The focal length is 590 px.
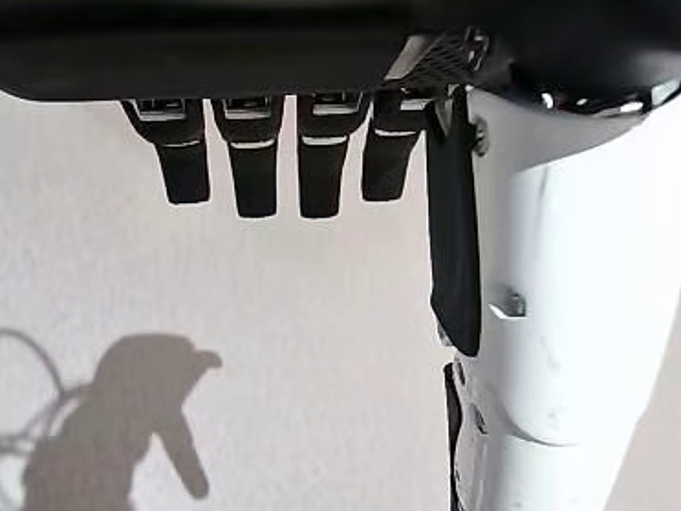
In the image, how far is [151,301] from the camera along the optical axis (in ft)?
1.915

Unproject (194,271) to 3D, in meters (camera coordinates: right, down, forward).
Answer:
(-0.156, 0.018, 0.618)

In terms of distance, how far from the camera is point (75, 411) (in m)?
0.511

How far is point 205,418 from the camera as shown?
0.562 meters

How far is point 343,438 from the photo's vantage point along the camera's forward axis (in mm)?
619

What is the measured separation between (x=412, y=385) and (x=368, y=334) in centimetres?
7.6

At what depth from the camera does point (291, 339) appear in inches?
25.14

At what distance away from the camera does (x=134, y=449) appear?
1.711 ft

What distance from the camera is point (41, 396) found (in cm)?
50.3

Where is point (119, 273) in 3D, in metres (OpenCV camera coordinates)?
(-0.223, 0.019, 0.579)

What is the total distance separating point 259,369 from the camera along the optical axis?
1.993ft

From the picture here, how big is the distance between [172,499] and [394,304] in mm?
331

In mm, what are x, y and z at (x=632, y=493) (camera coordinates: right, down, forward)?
(352, 290, 761)

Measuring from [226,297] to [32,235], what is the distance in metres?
0.202

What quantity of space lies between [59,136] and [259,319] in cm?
29.0

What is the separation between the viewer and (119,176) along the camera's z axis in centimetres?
62.2

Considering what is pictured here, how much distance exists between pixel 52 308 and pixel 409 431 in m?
0.392

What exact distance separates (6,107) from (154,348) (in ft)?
0.994
